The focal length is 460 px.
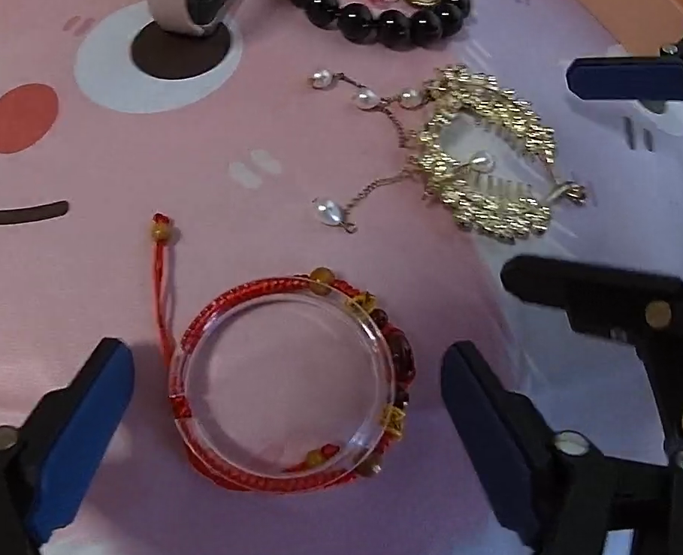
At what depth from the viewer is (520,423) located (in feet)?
0.272

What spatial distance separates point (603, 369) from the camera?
14.5 cm

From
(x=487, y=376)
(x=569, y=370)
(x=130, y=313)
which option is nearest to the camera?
(x=487, y=376)

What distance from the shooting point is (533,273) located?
120 millimetres

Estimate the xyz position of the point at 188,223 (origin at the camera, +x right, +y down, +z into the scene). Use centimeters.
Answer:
(-4.6, -1.6, 13.4)

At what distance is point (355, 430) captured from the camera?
0.123m

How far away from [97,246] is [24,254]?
2.6cm

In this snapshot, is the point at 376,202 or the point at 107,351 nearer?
the point at 107,351

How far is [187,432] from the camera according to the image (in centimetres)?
11.1

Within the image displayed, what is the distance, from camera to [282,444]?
0.119 meters

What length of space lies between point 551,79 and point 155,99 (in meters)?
0.177

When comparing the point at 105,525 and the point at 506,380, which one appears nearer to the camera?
the point at 105,525

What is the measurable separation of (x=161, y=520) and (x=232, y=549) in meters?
0.020

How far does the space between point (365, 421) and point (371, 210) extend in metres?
0.065

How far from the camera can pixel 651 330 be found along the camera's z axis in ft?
0.305

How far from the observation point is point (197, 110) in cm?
14.8

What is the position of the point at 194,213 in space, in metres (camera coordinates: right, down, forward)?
(-0.045, -0.019, 0.135)

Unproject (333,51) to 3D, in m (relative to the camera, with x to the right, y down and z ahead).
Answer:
(-0.001, -0.090, 0.169)

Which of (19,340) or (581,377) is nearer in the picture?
(19,340)

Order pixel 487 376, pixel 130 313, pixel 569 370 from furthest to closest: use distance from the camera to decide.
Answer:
pixel 569 370 > pixel 130 313 > pixel 487 376

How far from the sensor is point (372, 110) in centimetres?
16.1

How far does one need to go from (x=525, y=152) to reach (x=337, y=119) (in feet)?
0.250

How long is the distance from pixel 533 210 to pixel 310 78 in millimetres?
96
